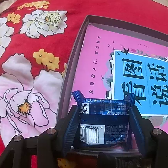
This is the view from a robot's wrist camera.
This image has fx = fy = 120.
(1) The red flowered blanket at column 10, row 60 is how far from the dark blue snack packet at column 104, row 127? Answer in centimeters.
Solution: 16.8
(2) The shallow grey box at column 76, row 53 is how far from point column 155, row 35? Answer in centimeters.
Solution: 18.1
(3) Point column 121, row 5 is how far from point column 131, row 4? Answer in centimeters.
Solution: 5.0
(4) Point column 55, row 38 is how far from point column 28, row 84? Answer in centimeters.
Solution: 8.6
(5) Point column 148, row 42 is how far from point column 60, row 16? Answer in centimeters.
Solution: 19.6
